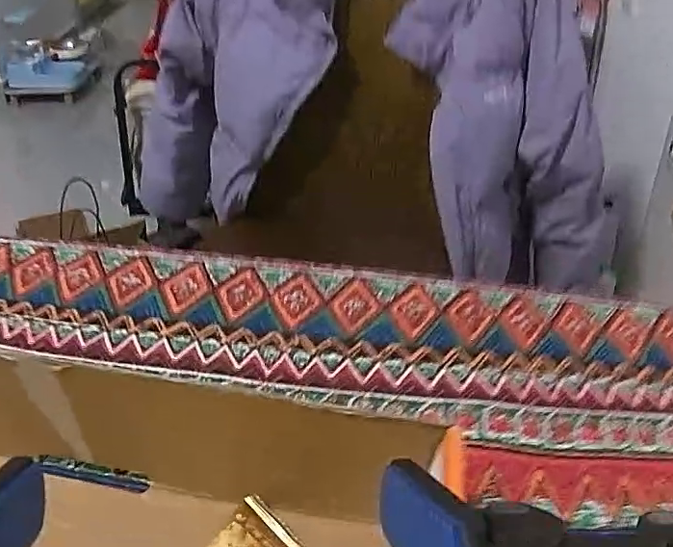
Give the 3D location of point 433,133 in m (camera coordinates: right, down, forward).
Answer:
(0.135, -0.190, 0.961)

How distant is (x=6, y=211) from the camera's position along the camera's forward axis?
6.365 ft

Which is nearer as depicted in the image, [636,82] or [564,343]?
[564,343]

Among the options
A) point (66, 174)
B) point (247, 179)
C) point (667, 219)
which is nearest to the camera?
point (247, 179)

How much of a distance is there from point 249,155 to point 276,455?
2.613 ft

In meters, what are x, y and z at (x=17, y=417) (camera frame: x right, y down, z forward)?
(-0.151, 0.069, 0.313)

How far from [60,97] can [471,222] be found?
211.8 cm

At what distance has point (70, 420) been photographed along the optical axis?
1.020 feet

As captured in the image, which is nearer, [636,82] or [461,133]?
[461,133]

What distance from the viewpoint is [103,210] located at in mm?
1971

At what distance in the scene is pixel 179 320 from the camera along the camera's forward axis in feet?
1.391

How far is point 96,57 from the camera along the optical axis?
285.5cm

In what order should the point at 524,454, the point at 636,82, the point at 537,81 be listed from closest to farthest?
1. the point at 524,454
2. the point at 537,81
3. the point at 636,82

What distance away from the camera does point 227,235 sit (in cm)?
115.9

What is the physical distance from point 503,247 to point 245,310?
0.674 meters

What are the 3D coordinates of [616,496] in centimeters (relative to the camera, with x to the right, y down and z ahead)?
(14.6, 11.0, 33.4)

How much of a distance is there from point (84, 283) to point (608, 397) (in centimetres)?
33.3

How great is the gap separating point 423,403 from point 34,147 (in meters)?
2.215

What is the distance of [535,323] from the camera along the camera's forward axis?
44.2cm

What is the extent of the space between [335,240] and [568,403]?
75.8cm

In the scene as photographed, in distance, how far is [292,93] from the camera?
0.972m

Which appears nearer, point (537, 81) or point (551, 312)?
point (551, 312)

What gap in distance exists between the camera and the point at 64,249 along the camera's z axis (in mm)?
469
